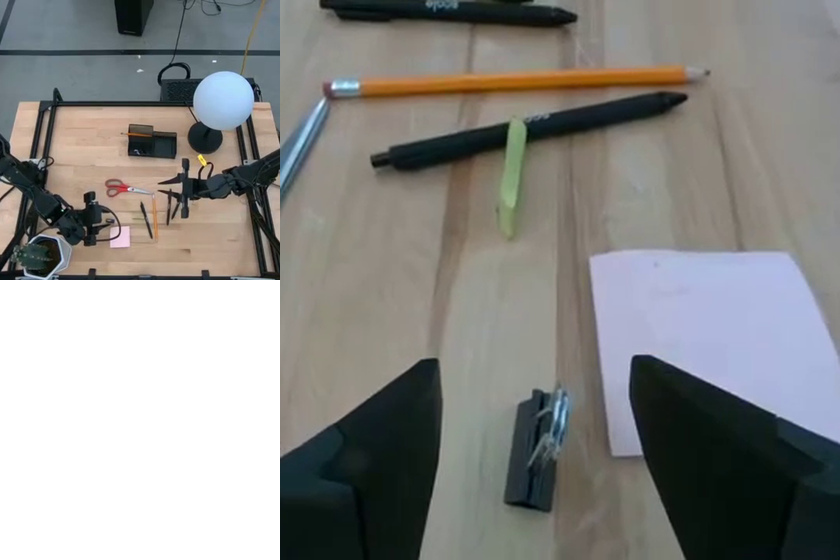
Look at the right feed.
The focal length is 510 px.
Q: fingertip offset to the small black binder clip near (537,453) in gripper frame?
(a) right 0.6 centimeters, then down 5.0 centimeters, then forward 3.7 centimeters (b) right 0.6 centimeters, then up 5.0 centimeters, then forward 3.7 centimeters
a
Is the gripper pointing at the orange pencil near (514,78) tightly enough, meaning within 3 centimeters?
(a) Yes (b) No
b
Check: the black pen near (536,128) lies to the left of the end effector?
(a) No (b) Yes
a
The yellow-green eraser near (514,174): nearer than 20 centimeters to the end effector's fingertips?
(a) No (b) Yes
b
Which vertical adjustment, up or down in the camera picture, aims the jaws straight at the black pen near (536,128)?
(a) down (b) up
b
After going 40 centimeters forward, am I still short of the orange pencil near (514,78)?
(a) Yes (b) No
b
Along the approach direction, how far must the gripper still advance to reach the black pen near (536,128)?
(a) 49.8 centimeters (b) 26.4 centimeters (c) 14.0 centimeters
c
